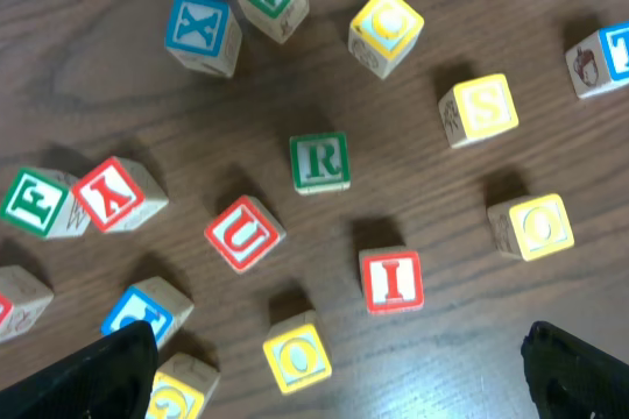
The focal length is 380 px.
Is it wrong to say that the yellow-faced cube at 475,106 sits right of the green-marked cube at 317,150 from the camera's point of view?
no
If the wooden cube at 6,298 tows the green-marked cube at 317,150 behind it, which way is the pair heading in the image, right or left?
left
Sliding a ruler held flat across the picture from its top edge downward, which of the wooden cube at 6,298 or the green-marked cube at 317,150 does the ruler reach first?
the green-marked cube
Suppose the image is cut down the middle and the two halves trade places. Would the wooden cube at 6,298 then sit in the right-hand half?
yes
